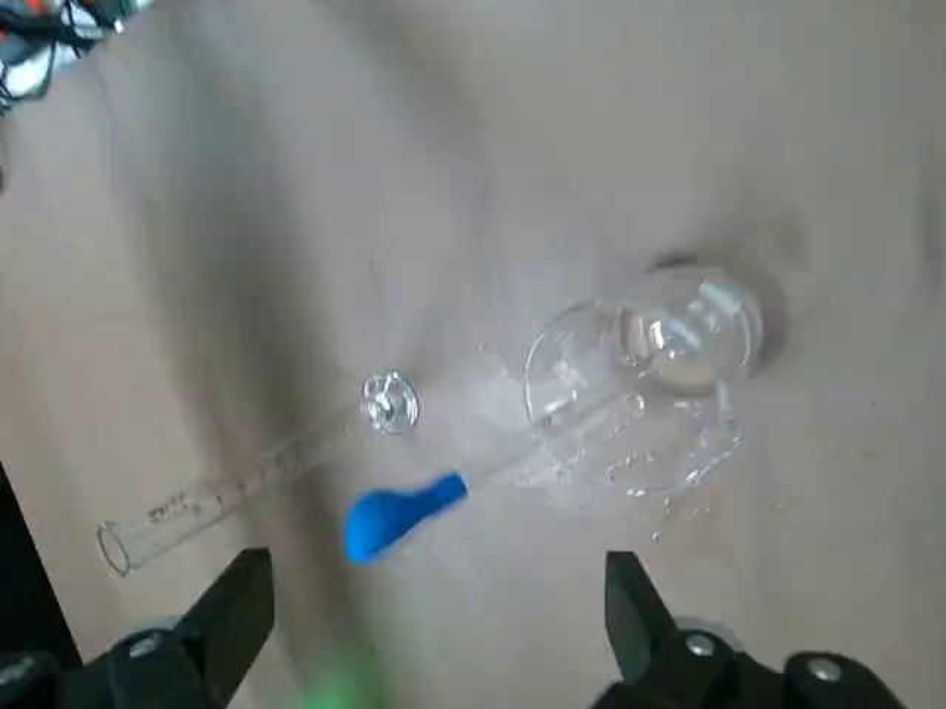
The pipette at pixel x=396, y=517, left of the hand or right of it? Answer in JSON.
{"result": "left"}
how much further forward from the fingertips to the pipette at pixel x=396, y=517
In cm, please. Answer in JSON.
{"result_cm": 12}
